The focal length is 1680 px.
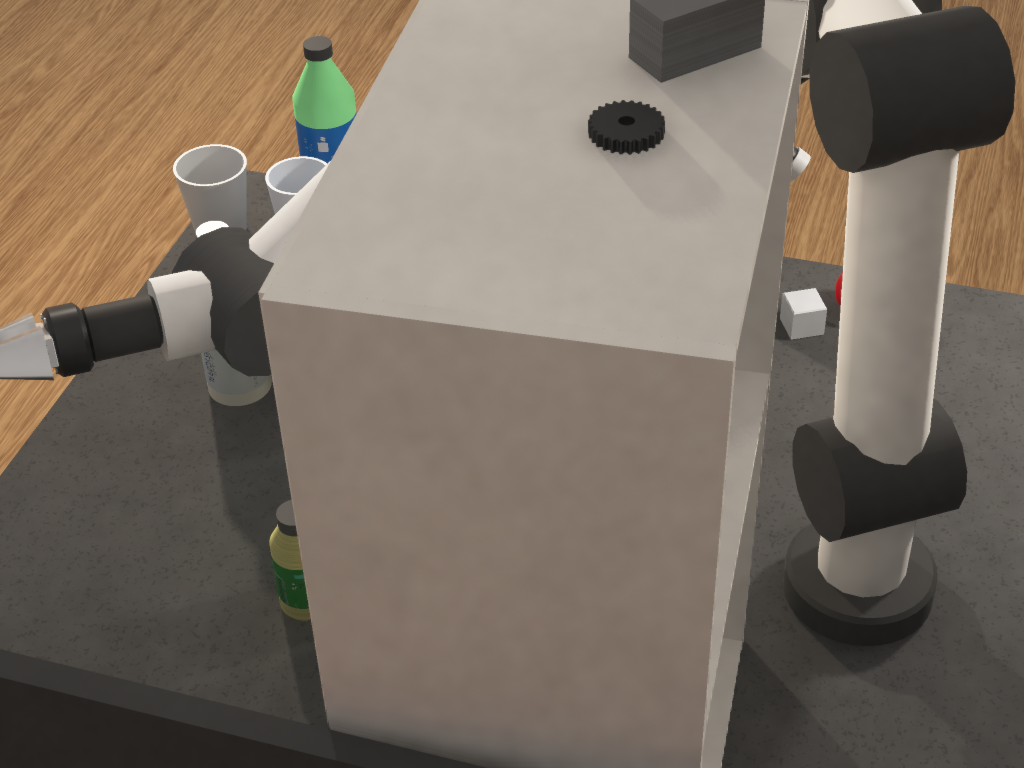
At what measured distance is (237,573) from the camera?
58.38 inches

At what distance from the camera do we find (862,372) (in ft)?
4.140

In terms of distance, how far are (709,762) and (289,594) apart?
379 millimetres

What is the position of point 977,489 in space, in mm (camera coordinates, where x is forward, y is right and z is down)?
(1537, 426, 97)

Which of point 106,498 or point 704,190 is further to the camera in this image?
point 106,498

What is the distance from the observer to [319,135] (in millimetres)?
1788

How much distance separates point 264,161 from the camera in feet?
10.289

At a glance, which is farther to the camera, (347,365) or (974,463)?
(974,463)

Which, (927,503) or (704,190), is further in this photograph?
(927,503)

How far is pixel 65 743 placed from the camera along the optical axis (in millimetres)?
1085

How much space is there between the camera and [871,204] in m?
1.181

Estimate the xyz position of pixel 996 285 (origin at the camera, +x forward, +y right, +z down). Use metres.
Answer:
(2.806, 0.809, -0.164)

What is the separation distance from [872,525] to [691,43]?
20.52 inches

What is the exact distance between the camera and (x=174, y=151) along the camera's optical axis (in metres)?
3.169

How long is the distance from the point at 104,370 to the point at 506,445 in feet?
3.132

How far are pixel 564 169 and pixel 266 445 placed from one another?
2.590ft

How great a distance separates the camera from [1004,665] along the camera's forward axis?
4.545 feet
